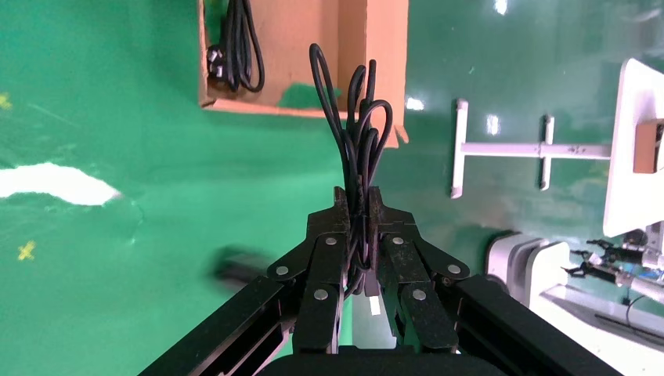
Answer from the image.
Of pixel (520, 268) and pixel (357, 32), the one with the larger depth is pixel (520, 268).
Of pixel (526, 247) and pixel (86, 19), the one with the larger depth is pixel (526, 247).
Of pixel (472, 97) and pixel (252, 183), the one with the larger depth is pixel (472, 97).
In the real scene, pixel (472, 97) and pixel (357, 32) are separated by 147.6 cm, point to point.
